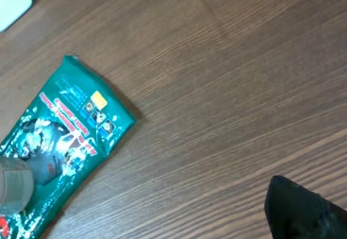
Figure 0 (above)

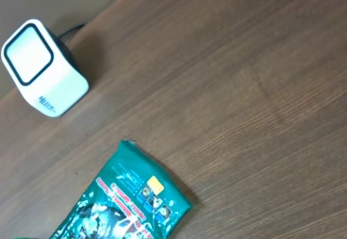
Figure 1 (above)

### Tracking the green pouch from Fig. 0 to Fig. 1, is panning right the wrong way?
No

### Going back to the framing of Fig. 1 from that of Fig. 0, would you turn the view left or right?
Left

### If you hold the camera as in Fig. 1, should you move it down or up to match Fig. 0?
Down

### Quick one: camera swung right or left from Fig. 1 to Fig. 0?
Right

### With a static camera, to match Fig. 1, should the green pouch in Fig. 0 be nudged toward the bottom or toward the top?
Toward the bottom

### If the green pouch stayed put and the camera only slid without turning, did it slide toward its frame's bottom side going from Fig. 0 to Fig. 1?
No

